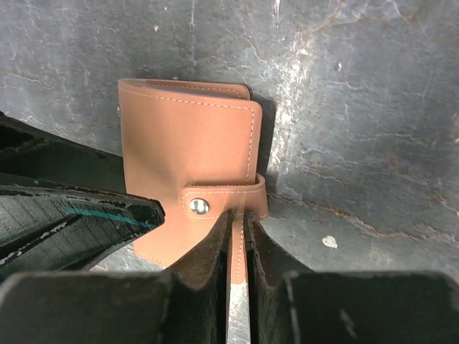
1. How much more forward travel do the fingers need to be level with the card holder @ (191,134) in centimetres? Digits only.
2.2
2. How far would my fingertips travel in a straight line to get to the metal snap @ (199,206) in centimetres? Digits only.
2.0
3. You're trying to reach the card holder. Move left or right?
left
